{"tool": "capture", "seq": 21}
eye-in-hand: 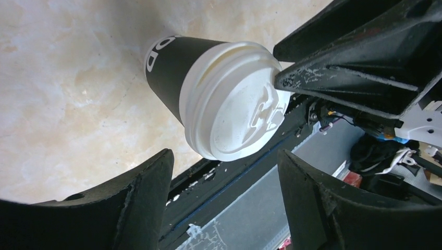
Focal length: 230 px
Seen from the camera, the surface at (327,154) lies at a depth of 68.6 centimeters.
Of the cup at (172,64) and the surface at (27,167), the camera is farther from the surface at (27,167).
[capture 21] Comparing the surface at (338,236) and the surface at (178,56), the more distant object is the surface at (178,56).
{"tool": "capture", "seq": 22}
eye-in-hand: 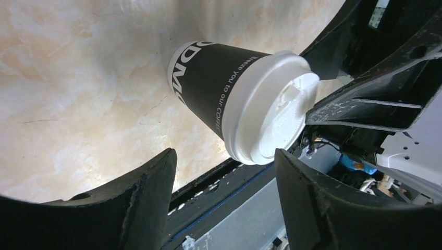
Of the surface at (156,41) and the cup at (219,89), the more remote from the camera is the surface at (156,41).
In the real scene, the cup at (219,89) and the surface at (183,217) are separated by 26.5 centimeters, point to point.
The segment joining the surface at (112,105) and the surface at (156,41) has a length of 6.8 centimeters.
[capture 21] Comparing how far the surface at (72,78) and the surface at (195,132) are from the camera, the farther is the surface at (72,78).
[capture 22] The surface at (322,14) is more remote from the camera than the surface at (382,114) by 17.2 centimeters.
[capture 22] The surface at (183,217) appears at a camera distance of 35.0 centimeters.
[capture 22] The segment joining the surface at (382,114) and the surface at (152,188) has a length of 18.5 centimeters.
